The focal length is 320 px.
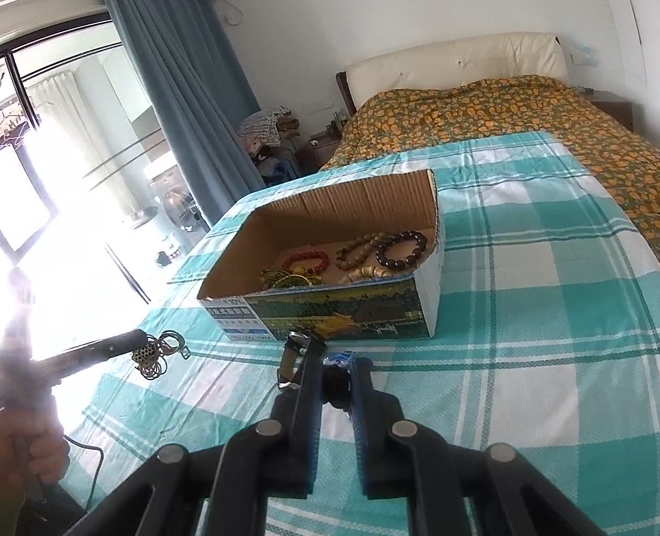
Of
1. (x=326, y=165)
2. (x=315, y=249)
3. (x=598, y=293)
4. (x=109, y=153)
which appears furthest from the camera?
(x=109, y=153)

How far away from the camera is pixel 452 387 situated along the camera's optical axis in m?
0.25

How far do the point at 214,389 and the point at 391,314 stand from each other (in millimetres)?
234

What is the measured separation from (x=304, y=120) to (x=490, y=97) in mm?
1550

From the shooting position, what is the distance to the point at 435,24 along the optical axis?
172.2cm

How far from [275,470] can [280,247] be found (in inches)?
19.50

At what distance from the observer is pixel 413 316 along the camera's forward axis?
284 millimetres

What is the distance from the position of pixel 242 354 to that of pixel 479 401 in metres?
0.28

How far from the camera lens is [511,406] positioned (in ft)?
0.68

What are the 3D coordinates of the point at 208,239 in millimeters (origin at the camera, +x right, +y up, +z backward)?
(-305, 72, -764)

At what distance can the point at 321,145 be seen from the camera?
244.5 cm

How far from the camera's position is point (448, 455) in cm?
5.9

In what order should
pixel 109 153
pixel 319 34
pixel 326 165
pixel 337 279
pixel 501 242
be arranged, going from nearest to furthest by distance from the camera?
1. pixel 501 242
2. pixel 337 279
3. pixel 326 165
4. pixel 319 34
5. pixel 109 153

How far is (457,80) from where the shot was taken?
1812 millimetres

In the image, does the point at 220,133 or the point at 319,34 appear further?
the point at 319,34

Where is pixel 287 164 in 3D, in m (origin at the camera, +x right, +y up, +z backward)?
(-0.339, 0.822, -2.433)

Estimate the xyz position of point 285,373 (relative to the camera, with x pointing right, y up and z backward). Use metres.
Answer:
(-0.046, -0.108, -0.312)

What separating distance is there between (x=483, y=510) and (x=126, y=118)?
11.042ft

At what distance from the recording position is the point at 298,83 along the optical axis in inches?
92.25

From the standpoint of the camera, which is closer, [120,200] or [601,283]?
[601,283]

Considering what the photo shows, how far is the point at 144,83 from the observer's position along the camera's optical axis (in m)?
1.47

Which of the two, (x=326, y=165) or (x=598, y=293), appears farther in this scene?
(x=326, y=165)

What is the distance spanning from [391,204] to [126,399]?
1.643ft
